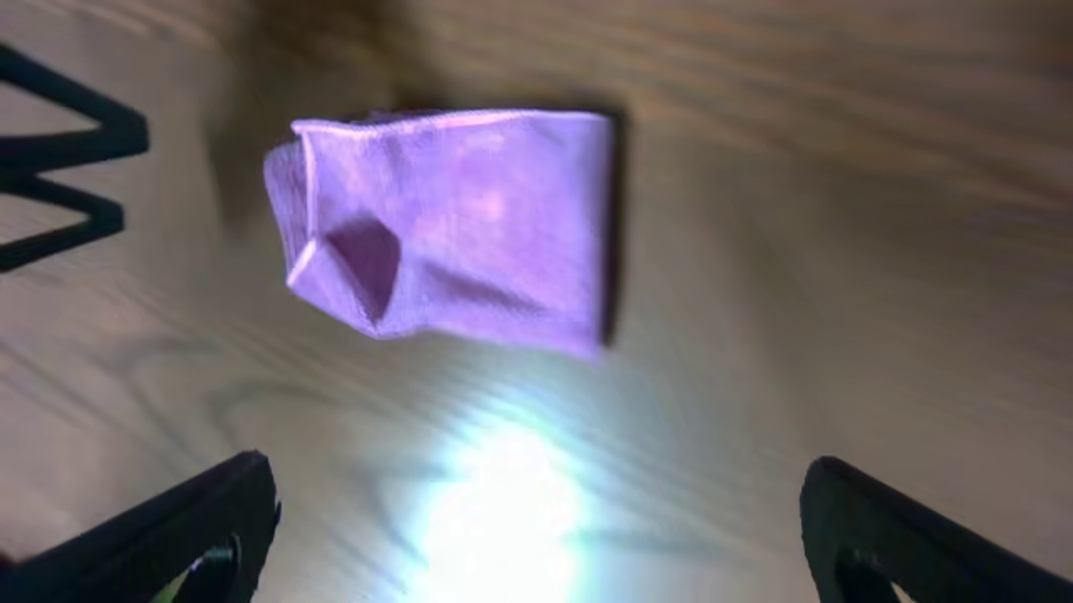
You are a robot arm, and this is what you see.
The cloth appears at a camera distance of 261 mm.
